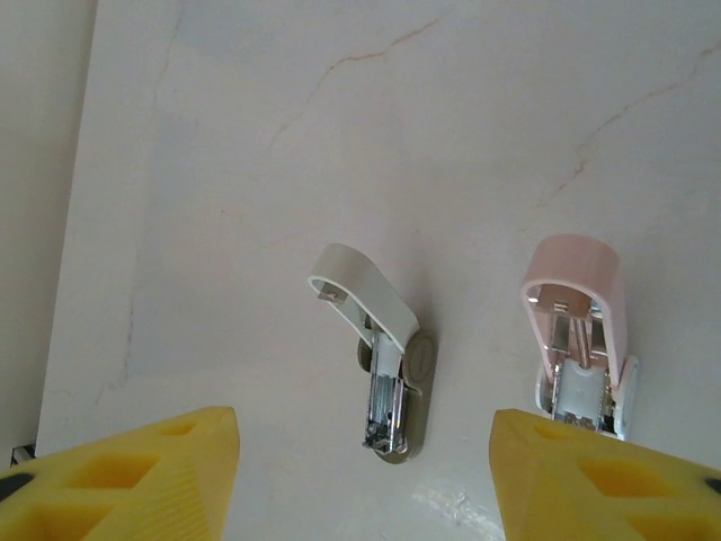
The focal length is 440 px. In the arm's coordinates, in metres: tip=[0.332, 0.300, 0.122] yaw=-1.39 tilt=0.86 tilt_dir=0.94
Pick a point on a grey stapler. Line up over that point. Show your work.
Grey stapler: pixel (383, 361)
Going straight down, the gripper lands at: (529, 380)
Error right in the picture ≈ -0.057 m
Error up in the picture ≈ 0.006 m
Picture right, in the arm's axes = (cos(yaw), sin(yaw)) = (cos(-1.39), sin(-1.39)) = (0.180, -0.984)
Picture up, in the arm's axes = (-sin(yaw), cos(yaw)) = (0.984, 0.180)
Move = error right * picture right + error up * picture up = -0.057 * (0.180, -0.984) + 0.006 * (0.984, 0.180) = (-0.004, 0.057) m
New position = tip + move = (0.332, 0.300) + (-0.004, 0.057) = (0.328, 0.357) m
Distance to move = sqrt((-0.004)^2 + 0.057^2) = 0.057 m
Lined up already (within 0.02 m)? 0.057 >= 0.02, so no
